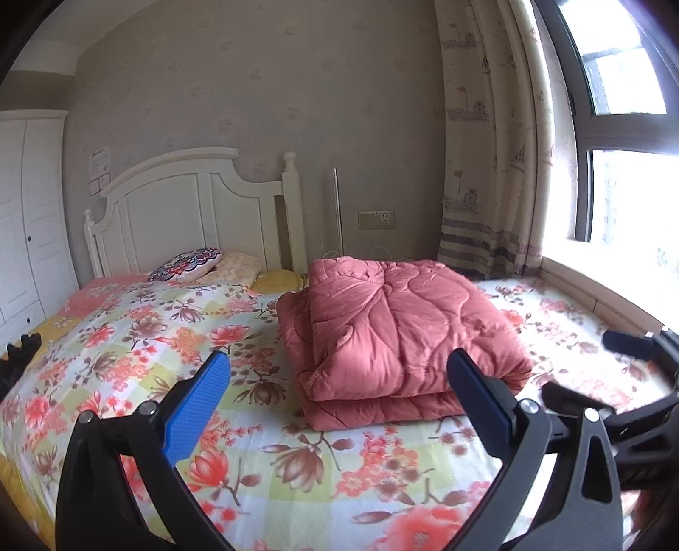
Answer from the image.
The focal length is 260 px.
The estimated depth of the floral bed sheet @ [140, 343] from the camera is 354 mm.
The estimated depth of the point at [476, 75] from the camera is 761 mm.
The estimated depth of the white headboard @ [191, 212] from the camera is 1272 mm.
